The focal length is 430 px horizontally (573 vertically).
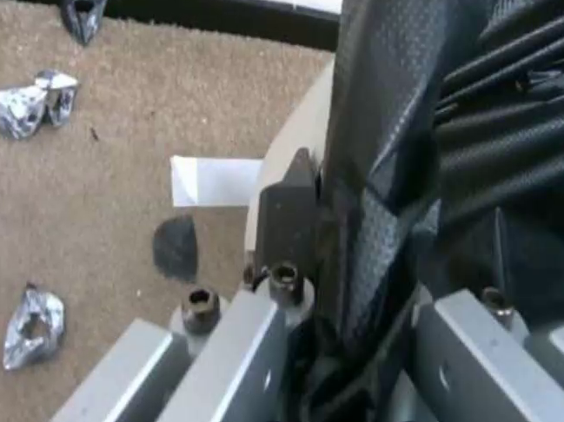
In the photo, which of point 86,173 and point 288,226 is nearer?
point 288,226

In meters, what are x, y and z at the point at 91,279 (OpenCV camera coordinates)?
(-0.201, 0.054, 0.450)

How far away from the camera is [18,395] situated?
0.396 m

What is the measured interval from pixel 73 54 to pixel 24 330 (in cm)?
25.8

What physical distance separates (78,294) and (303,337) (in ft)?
1.324

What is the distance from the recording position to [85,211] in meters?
0.468

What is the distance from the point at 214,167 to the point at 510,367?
485mm

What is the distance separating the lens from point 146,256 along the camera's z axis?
47.6cm

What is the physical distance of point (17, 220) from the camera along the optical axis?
44.2 cm

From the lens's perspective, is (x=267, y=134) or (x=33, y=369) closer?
(x=33, y=369)

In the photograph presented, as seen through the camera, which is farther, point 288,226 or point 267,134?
point 267,134

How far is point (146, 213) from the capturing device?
0.492 meters

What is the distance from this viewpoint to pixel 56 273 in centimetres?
43.9

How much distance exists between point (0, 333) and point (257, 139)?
332 mm

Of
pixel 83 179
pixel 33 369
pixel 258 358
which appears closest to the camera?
pixel 258 358

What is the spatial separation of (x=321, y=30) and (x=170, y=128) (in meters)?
0.259

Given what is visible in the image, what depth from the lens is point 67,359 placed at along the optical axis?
0.419 meters

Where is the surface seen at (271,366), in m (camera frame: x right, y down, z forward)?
(-0.002, 0.025, 0.092)

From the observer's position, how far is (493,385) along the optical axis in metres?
0.076

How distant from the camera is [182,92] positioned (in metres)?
0.558

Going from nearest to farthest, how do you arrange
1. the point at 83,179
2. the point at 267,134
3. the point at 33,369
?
1. the point at 33,369
2. the point at 83,179
3. the point at 267,134

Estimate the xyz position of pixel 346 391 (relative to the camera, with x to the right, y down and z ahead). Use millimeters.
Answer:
(14, 30, 96)

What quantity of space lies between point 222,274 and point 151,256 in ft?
0.266
